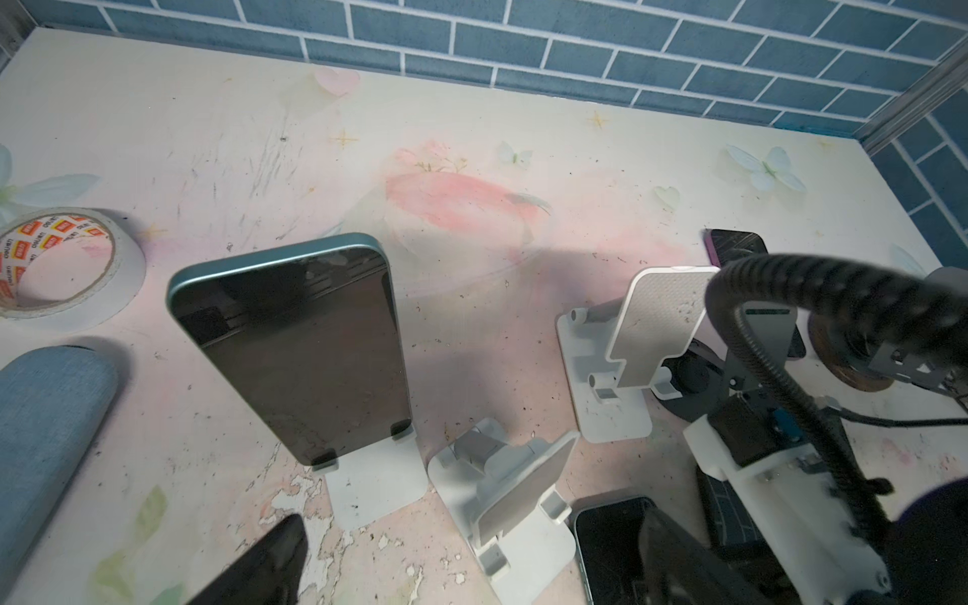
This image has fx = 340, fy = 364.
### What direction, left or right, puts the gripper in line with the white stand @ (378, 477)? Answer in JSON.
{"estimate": "left"}

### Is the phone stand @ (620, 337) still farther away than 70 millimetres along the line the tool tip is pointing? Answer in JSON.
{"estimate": true}

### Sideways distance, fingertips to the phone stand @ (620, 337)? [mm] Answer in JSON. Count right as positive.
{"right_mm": 105}

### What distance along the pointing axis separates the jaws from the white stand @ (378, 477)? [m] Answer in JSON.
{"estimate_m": 0.114}

